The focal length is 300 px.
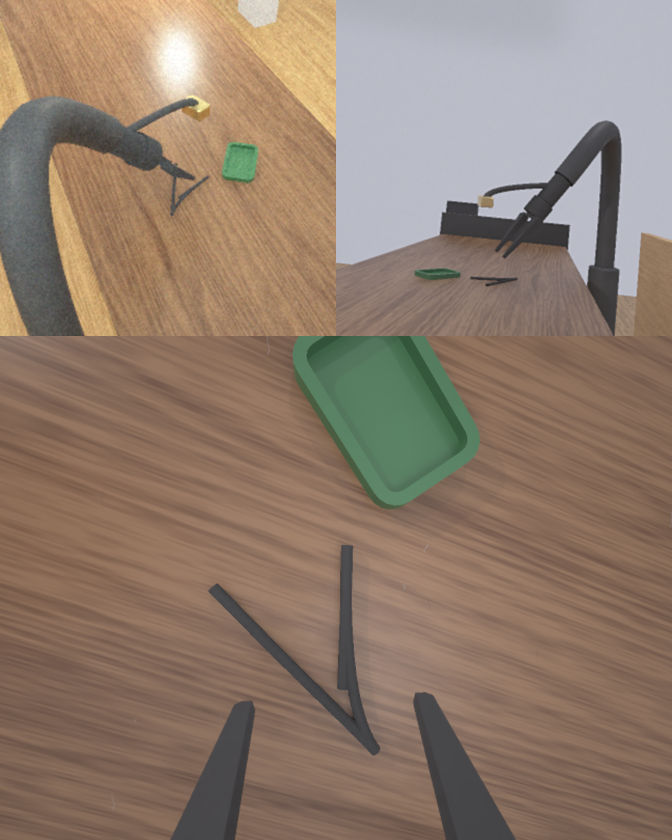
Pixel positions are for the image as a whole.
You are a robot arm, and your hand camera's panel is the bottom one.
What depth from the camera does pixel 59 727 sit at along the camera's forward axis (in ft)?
0.526

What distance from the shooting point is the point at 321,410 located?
153 millimetres

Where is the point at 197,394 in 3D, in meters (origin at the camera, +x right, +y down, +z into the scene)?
(-0.071, -0.100, 0.157)

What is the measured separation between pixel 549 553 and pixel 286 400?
0.569 ft

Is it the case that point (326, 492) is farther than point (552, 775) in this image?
No

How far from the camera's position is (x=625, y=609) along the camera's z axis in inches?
7.39

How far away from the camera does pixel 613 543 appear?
18.4 centimetres

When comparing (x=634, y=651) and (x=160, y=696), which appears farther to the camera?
(x=634, y=651)

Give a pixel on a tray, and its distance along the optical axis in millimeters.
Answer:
(387,410), 164 millimeters

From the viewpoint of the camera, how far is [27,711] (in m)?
0.158

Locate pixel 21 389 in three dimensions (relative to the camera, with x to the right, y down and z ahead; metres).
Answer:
(-0.154, -0.098, 0.149)

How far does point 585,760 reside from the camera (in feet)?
0.628

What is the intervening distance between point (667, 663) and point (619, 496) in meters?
0.111

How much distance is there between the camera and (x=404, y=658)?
17.6 cm

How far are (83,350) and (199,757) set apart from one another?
218 millimetres

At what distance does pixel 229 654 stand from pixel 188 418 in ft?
0.413

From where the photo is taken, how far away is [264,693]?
0.556ft
